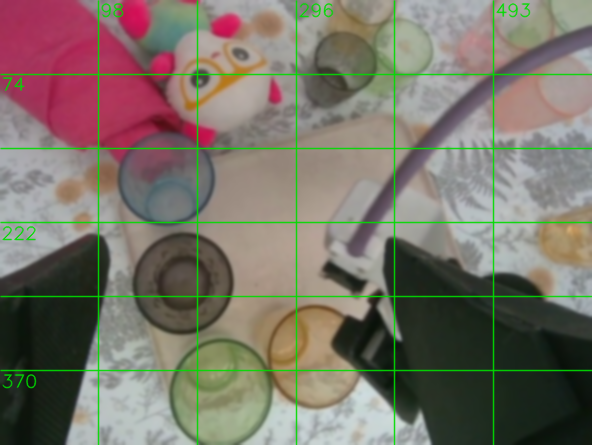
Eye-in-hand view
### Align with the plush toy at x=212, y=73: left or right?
Left

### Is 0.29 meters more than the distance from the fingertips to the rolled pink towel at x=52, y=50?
No

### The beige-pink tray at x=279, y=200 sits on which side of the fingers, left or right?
Right

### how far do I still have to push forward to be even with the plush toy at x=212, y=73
About 0.321 meters

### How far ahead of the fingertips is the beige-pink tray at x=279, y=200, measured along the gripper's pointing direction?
About 0.257 meters

